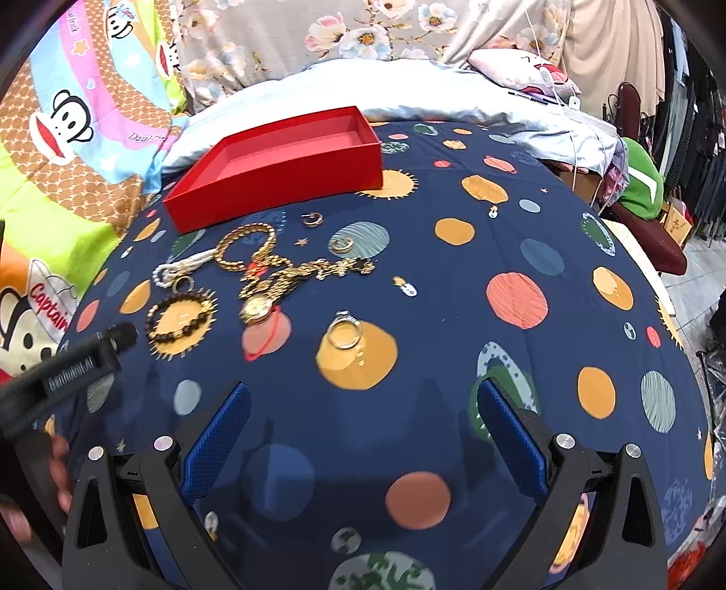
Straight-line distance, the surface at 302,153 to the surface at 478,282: thirty-three centimetres.
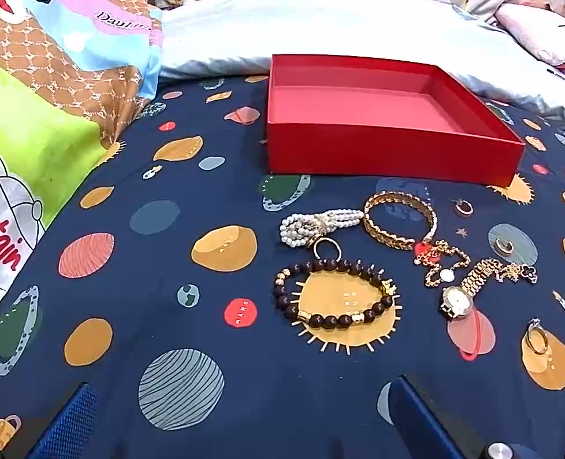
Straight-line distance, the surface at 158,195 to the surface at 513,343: twenty-nine centimetres.
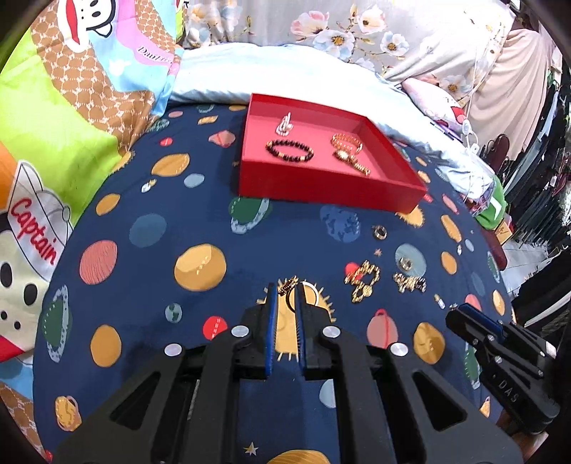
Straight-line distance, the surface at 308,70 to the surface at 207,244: eighty centimetres.
